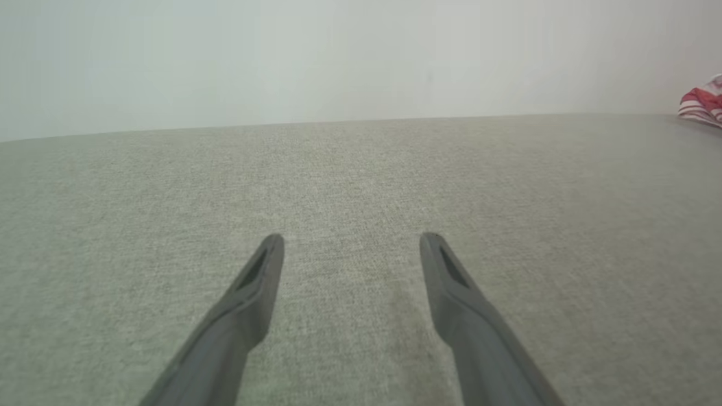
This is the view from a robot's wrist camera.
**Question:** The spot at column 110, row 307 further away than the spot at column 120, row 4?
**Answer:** no

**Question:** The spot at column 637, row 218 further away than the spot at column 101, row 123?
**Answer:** no

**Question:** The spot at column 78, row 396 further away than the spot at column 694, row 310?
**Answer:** no

